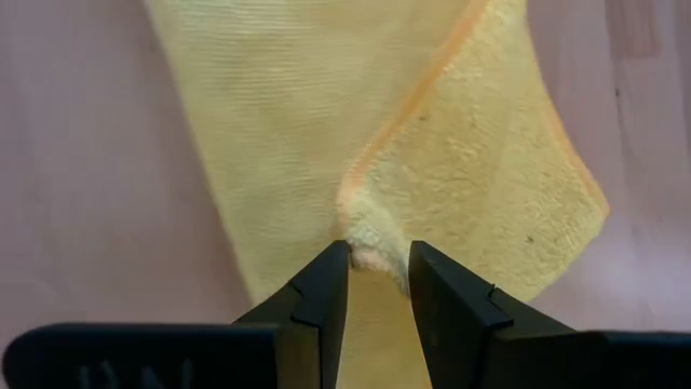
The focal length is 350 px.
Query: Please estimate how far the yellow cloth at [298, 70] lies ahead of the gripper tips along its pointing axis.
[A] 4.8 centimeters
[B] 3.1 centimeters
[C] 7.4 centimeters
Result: B
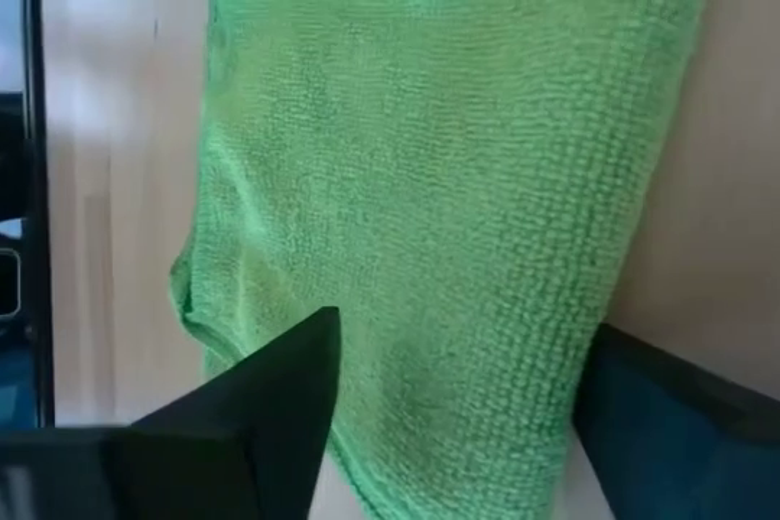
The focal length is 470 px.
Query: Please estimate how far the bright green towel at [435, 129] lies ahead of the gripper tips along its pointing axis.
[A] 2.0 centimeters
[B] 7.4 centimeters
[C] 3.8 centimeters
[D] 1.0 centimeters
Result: A
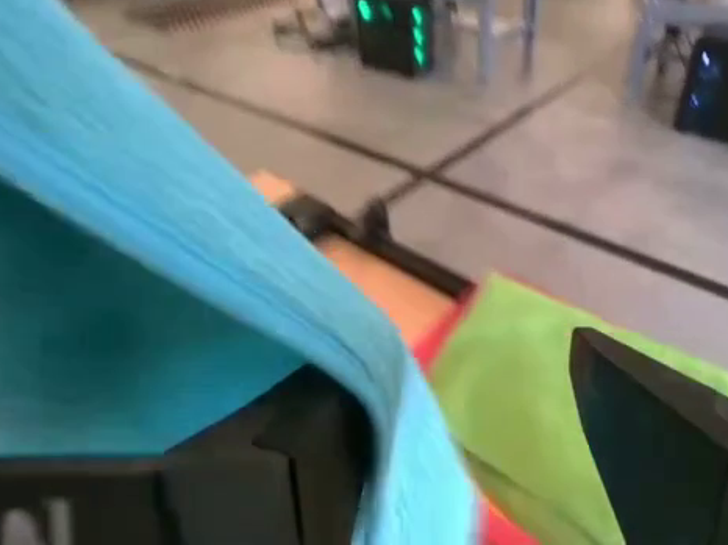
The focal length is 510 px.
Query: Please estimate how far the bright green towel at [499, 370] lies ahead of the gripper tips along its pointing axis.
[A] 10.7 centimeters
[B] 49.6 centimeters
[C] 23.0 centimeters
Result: C
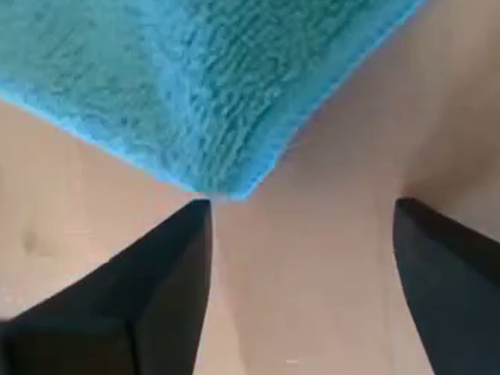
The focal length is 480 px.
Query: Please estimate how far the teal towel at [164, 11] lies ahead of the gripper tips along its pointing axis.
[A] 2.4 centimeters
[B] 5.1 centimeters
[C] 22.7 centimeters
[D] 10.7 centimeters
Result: A
